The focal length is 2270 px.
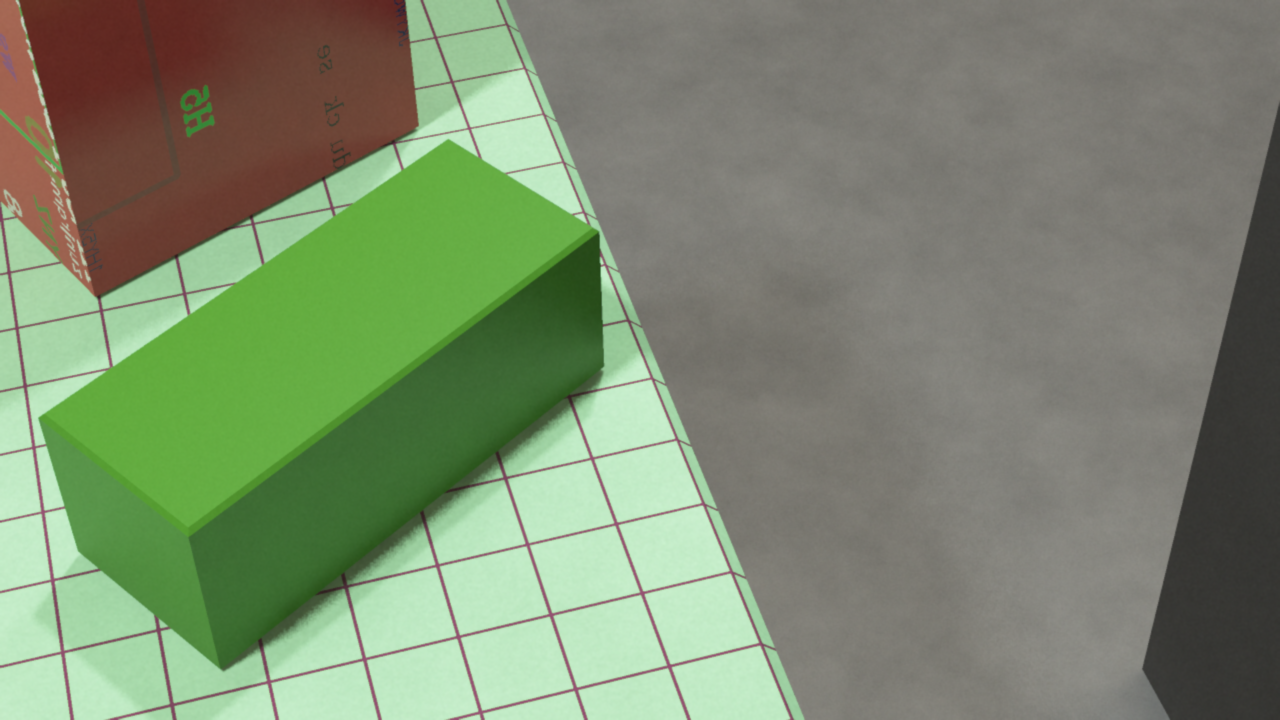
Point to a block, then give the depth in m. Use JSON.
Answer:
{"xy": [328, 397], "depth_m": 0.284}

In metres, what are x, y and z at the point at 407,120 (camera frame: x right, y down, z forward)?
(-0.037, -0.038, 0.360)

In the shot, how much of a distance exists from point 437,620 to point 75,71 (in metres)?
0.091

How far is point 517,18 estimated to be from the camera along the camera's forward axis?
1.489m

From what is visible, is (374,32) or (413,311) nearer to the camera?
(413,311)

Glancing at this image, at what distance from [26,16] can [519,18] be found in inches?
47.34

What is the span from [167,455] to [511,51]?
0.403 feet

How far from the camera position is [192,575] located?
0.276 meters

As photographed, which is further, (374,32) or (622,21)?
(622,21)

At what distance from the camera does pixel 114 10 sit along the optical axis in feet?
1.013

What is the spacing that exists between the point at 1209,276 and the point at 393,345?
1.082m

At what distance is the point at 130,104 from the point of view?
1.049 feet

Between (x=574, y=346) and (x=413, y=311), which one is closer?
(x=413, y=311)

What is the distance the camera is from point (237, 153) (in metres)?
0.339

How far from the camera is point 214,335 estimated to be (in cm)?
29.2

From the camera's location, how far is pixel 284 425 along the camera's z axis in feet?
0.922

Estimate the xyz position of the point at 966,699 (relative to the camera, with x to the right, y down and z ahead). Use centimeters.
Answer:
(15.9, 16.5, 110.5)

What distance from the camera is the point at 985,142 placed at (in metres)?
1.395
